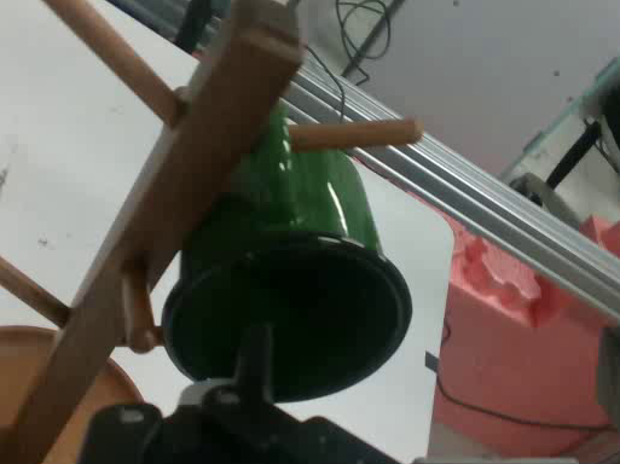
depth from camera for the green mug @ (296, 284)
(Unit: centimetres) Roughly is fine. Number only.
32
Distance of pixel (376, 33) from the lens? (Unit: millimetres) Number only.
1178
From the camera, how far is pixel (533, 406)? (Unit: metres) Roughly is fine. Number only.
1.37
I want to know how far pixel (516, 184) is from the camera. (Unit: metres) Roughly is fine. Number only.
2.02
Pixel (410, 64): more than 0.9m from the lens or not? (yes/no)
yes
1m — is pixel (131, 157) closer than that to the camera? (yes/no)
yes
